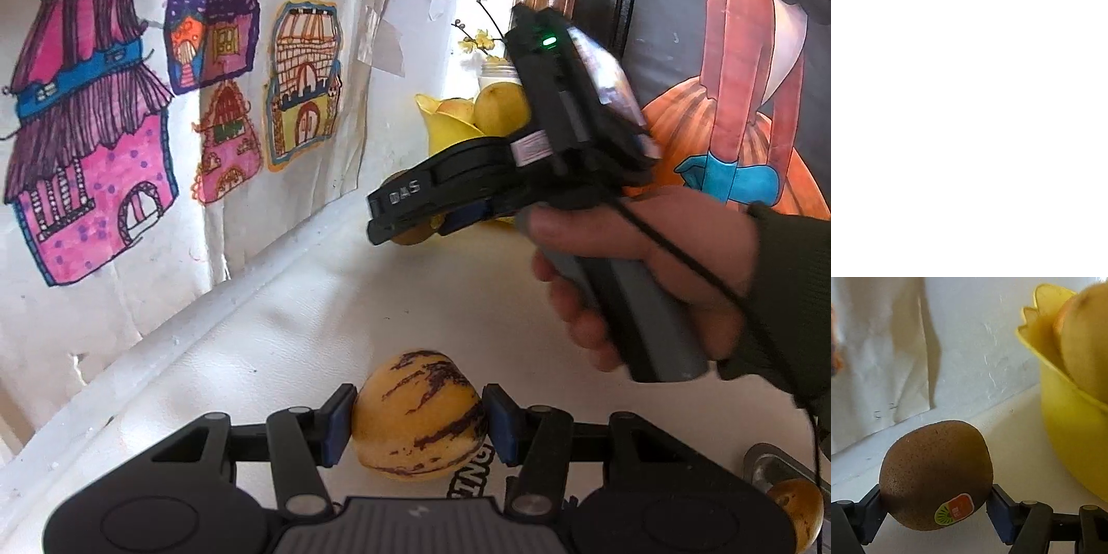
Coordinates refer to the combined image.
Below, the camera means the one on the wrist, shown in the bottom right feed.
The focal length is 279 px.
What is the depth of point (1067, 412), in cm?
13.6
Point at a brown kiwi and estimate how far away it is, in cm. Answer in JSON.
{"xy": [934, 465], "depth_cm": 11.5}
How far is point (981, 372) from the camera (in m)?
0.216
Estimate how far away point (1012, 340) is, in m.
0.212
